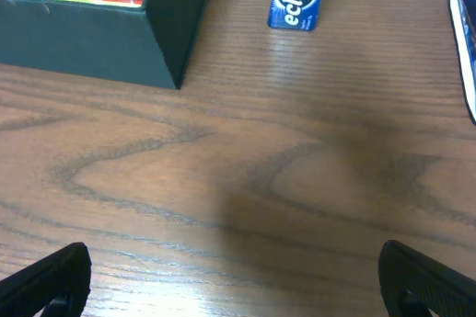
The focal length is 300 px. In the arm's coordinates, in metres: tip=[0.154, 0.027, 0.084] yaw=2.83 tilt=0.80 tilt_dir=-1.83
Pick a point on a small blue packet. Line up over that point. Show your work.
Small blue packet: pixel (291, 18)
Where the gripper would land: (239, 268)
Gap right in the image: about 0.042 m
Gap up in the image: about 0.183 m
Image right, in the arm's axes = (cos(yaw), sin(yaw)) = (cos(2.83), sin(2.83)) = (-0.952, 0.307)
Image up, in the arm's axes = (-sin(yaw), cos(yaw)) = (-0.307, -0.952)
Move = gap right * image right + gap up * image up = 0.042 * (-0.952, 0.307) + 0.183 * (-0.307, -0.952) = (-0.096, -0.161) m
Goal = tip + move = (0.154, 0.027) + (-0.096, -0.161) = (0.058, -0.134) m
Length of the move = sqrt((-0.096)^2 + (-0.161)^2) = 0.187 m
Already lined up (within 0.02 m)? 0.187 >= 0.02, so no
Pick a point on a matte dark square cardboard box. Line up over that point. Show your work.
Matte dark square cardboard box: pixel (121, 43)
Where the gripper would land: (239, 268)
Gap right in the image: about -0.072 m
Gap up in the image: about 0.132 m
Image right, in the arm's axes = (cos(yaw), sin(yaw)) = (cos(2.83), sin(2.83)) = (-0.952, 0.307)
Image up, in the arm's axes = (-sin(yaw), cos(yaw)) = (-0.307, -0.952)
Move = gap right * image right + gap up * image up = -0.072 * (-0.952, 0.307) + 0.132 * (-0.307, -0.952) = (0.028, -0.148) m
Goal = tip + move = (0.154, 0.027) + (0.028, -0.148) = (0.182, -0.121) m
Length of the move = sqrt(0.028^2 + (-0.148)^2) = 0.151 m
Already lined up (within 0.02 m)? 0.151 >= 0.02, so no
